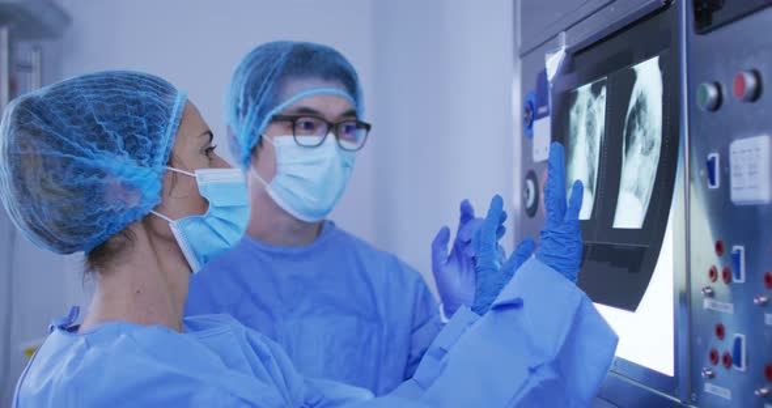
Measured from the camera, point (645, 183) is 3.8 feet away.
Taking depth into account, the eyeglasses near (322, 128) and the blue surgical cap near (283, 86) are 0.3 feet apart.
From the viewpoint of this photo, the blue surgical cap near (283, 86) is 5.1 feet away.
